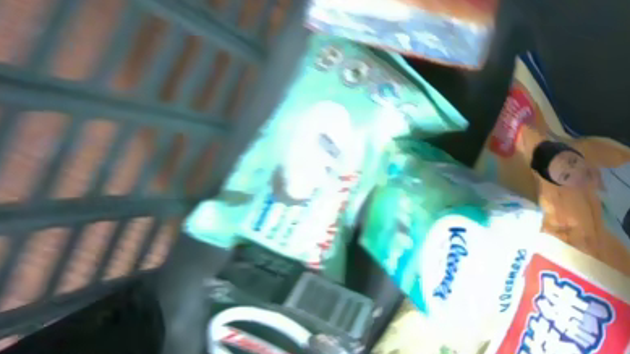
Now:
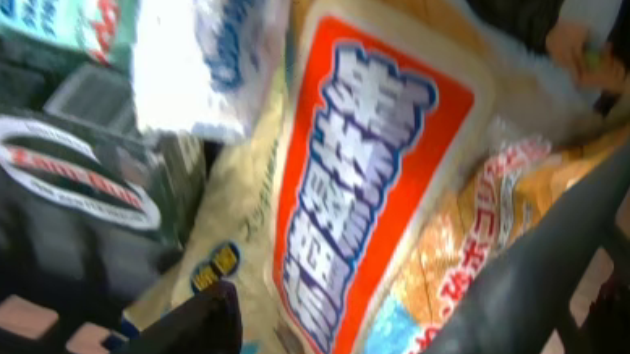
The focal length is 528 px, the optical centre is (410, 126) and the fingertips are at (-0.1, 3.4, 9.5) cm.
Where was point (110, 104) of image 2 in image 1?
[326, 303]
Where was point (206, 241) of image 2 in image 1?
out of view
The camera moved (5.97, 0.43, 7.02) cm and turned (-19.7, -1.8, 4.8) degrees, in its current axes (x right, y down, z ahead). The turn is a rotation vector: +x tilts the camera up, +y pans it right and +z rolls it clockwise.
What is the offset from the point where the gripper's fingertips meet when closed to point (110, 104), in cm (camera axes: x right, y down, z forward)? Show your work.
Same point in image 1: (326, 303)
Lens distortion: small
With the camera's turn undone = (326, 303) rotated by (19.7, 1.8, -4.8) degrees = (354, 120)
Parallax in x = 354 - 110 = 244 px
Pixels from centre = 354 - 410 = -56 px
Depth = (focal length * move right - pixels from centre * move ahead) / parallax = (528 * 5.97 - (-56) * 7.02) / 244 = (3152.16 - (-393.12)) / 244 = 3545.28 / 244 = 14.5 cm
Right of the camera = (x - centre x) * depth / focal length = (110 - 410) * 14.5 / 528 = -8.2 cm
Down from the camera = (y - centre y) * depth / focal length = (104 - 126) * 14.5 / 528 = -0.6 cm
Offset = (right, down, depth) - fingertips = (-8.2, -0.6, 14.5) - (-0.1, 3.4, 9.5) = (-8.1, -4.0, 5.0) cm
If I closed now, would that point be between the fingertips? no
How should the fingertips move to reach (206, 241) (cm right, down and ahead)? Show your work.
Same point in image 1: out of view, so can't triangulate
Depth ≈ 17.2 cm
Right of the camera = (x - centre x) * depth / focal length = (206 - 410) * 17.2 / 528 = -6.6 cm
Down from the camera = (y - centre y) * depth / focal length = (241 - 126) * 17.2 / 528 = 3.7 cm
Offset = (right, down, depth) - fingertips = (-6.6, 3.7, 17.2) - (-0.1, 3.4, 9.5) = (-6.5, 0.3, 7.7) cm
If I closed now, would that point be between the fingertips? no
